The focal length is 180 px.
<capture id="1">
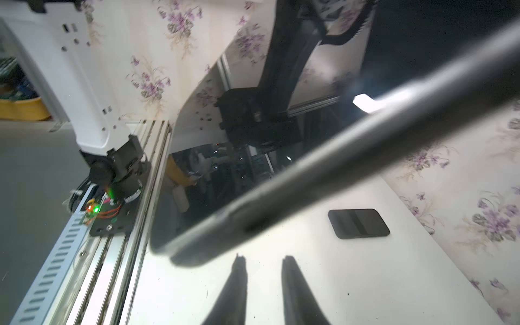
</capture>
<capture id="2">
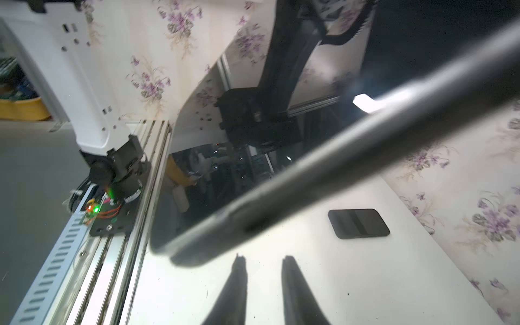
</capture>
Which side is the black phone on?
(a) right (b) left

(a)

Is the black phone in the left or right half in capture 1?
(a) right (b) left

(a)

